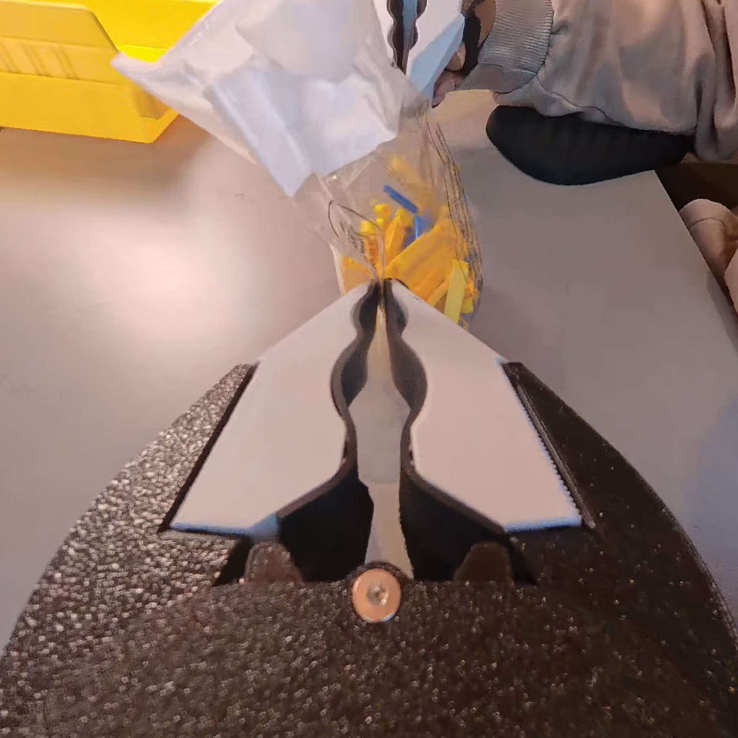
Q: Please identify which of point (55, 407) and point (595, 31) is nearest the camera.
A: point (55, 407)
Q: Along the optical axis, what's the offset from point (493, 472) to point (549, 224) (inches)? Leave out the unit.
A: 9.4
Q: Estimate the true distance between point (62, 393) and point (549, 224). (Unit: inches) Leave out the unit.
A: 13.3
Q: What is the direct line distance between point (595, 31) and point (633, 230) (inches)? Leave out the unit.
A: 6.3
Q: Along the viewing direction, how far away is point (62, 393) (inches)? Leave out the unit.
A: 9.3
Q: how far away is point (565, 480) from the camera in this shot
(Unit: inches) Leave out the unit.
A: 2.8
